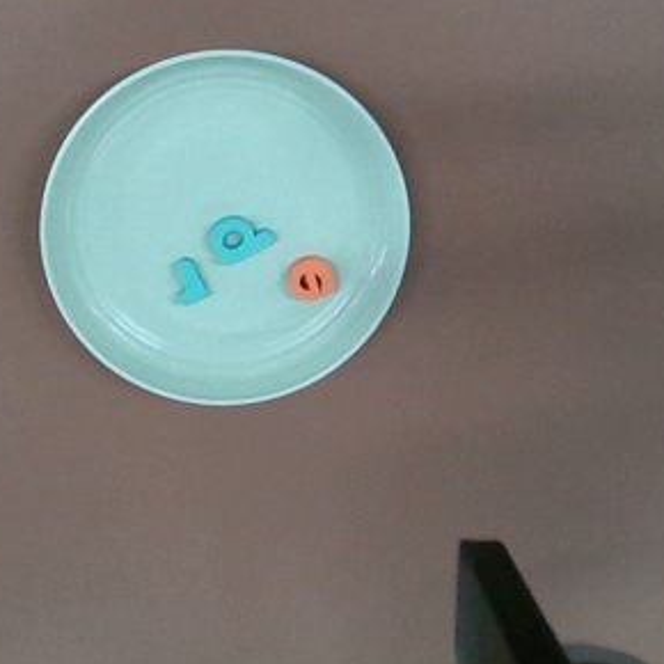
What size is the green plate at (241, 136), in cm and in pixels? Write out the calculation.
True size ~ 19.6 cm
Edges: (42, 227), (408, 227)
Apparent size = 408 - 42 = 366 px
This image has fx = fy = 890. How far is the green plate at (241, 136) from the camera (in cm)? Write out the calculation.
Depth = focal length * true size / apparent size = 890 * 19.6 / 366 = 47.7 cm
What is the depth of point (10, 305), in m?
0.505
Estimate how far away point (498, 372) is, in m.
0.537
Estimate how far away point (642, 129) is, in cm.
50.0
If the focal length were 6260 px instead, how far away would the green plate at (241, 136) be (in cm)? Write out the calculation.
Depth = focal length * true size / apparent size = 6260 * 19.6 / 366 = 335.2 cm
